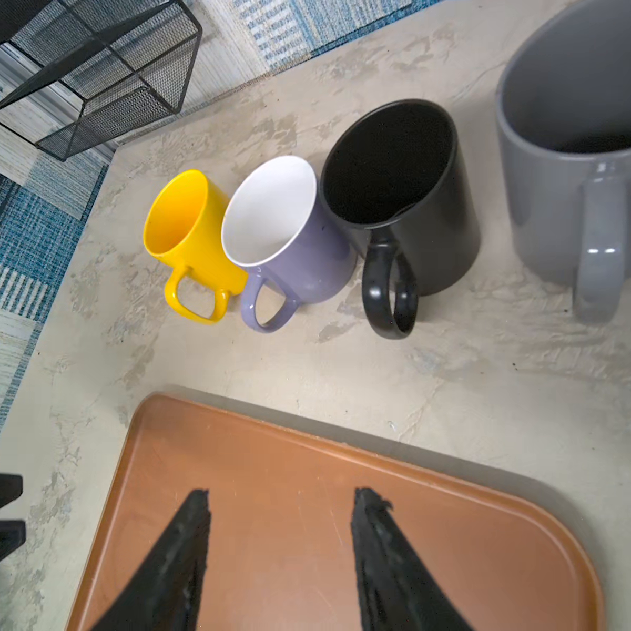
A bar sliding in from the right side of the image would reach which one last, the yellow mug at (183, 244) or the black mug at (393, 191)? the yellow mug
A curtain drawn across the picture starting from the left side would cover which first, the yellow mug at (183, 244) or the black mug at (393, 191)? the yellow mug
